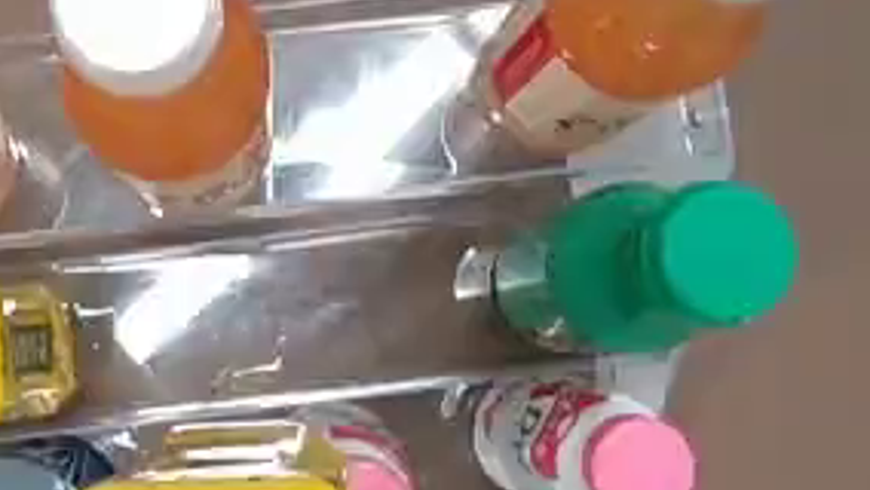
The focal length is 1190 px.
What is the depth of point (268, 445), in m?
0.286
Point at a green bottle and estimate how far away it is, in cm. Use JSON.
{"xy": [638, 267], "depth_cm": 37.9}
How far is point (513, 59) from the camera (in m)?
0.415
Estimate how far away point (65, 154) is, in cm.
46.4
